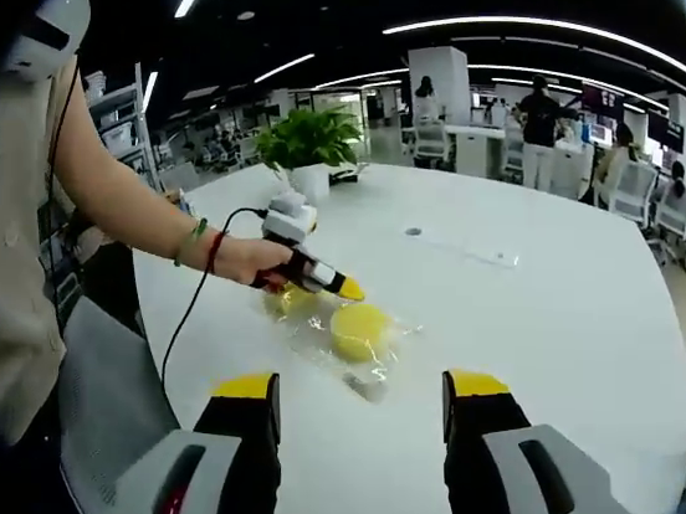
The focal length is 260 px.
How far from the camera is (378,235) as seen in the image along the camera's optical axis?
61.9 cm

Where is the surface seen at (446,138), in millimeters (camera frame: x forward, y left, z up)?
(2884, -1282, 1506)

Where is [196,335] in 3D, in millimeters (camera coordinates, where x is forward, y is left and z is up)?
(399, 261, -138)

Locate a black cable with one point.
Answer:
(192, 304)

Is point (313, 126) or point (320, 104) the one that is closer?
point (313, 126)

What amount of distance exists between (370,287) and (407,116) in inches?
222.46

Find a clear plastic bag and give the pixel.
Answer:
[372, 361]

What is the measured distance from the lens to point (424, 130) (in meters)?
3.044

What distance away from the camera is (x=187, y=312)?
1.498 feet

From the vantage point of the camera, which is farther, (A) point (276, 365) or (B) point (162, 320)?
(B) point (162, 320)

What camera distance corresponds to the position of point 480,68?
419.6cm

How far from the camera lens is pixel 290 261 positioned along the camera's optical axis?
35.4 centimetres

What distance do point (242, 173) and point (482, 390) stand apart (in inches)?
78.14

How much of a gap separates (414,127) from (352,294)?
3421mm

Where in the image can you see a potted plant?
(305, 140)

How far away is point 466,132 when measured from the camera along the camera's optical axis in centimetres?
262.7

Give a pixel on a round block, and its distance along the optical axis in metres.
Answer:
[359, 327], 0.329 metres

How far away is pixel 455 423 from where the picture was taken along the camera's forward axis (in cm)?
6.8

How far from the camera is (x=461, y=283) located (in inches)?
16.62

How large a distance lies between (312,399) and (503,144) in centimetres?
328.9

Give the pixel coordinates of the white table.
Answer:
[558,327]

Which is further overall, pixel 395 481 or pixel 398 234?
pixel 398 234
